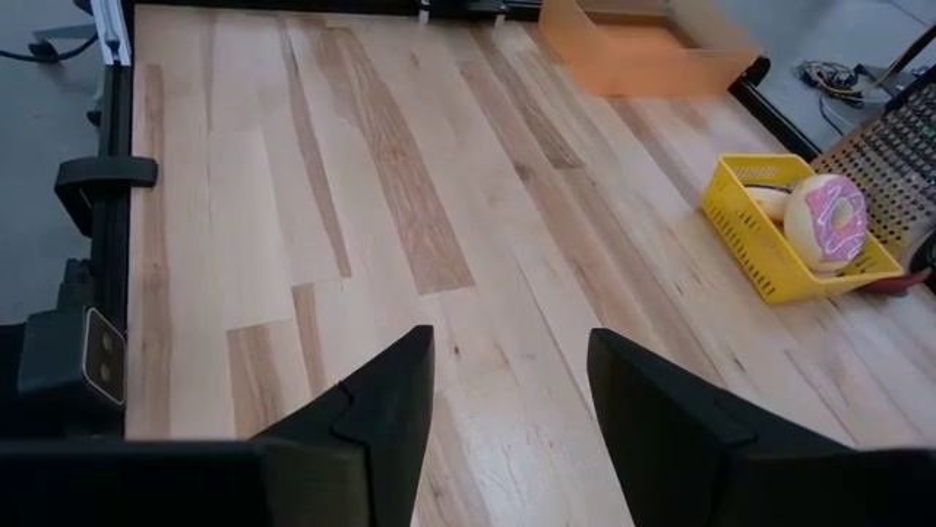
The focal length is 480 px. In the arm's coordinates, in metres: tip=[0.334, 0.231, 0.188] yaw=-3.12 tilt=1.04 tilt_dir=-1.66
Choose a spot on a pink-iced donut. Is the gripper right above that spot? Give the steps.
Pink-iced donut: at (827, 220)
Spot straight below the gripper: (416, 520)
Gap right in the picture ≈ 0.316 m
Gap up in the picture ≈ 0.219 m
Picture right, in the arm's axes = (cos(yaw), sin(yaw)) = (cos(-3.12), sin(-3.12)) = (-1.000, -0.022)
Picture up, in the arm's axes = (-sin(yaw), cos(yaw)) = (0.022, -1.000)
Move = gap right × picture right + gap up × picture up = 0.316 × (-1.000, -0.022) + 0.219 × (0.022, -1.000) = (-0.311, -0.226) m
New position = tip + move = (0.334, 0.231) + (-0.311, -0.226) = (0.023, 0.005) m
Length of the move = √((-0.311)² + (-0.226)²) = 0.384 m
Lined up (within 0.02 m)? 0.384 ≥ 0.02, so no
